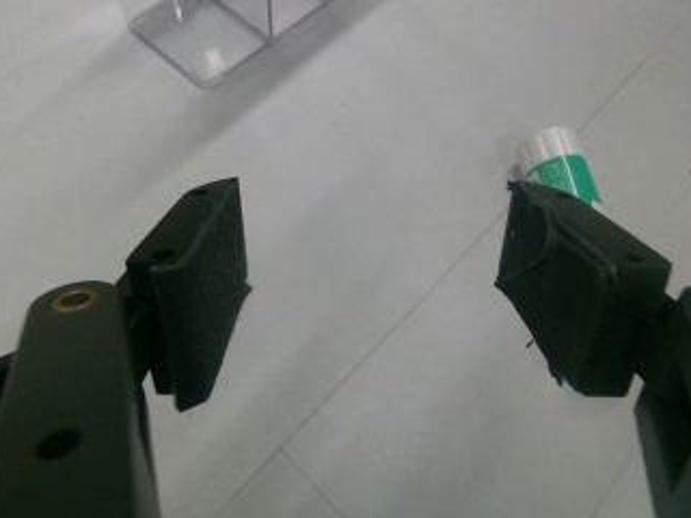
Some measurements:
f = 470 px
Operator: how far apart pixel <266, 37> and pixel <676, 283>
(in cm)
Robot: 21.7cm
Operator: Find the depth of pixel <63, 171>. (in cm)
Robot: 19.2cm
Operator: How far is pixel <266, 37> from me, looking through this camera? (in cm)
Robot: 22.9cm
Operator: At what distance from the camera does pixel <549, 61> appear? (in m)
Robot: 0.243m
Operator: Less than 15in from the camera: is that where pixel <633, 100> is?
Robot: yes
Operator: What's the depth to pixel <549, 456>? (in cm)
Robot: 16.5cm
